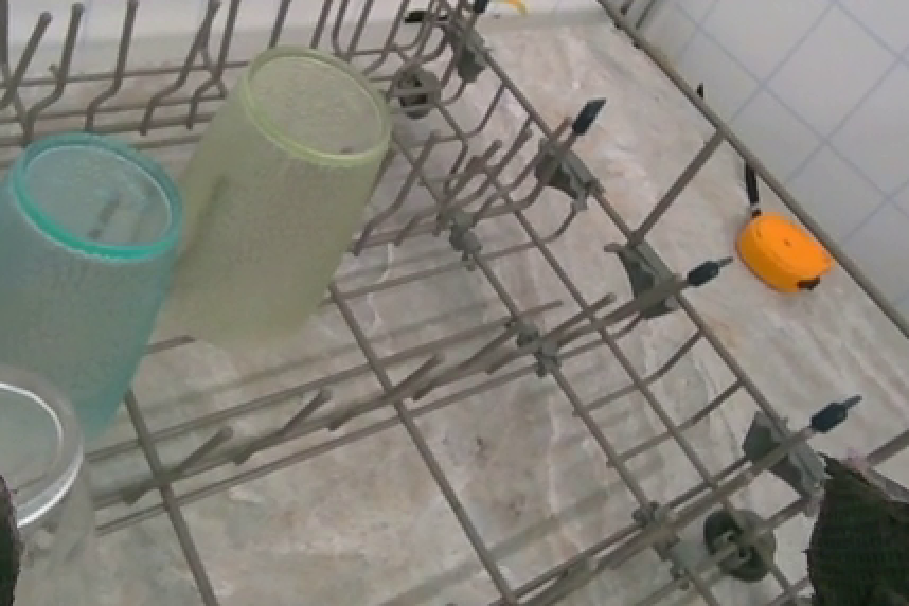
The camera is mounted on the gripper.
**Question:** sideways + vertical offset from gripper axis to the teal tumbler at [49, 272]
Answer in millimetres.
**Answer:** It's 107 mm left and 51 mm down.

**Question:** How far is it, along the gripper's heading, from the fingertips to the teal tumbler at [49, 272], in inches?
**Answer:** The teal tumbler at [49, 272]: 5.6 in.

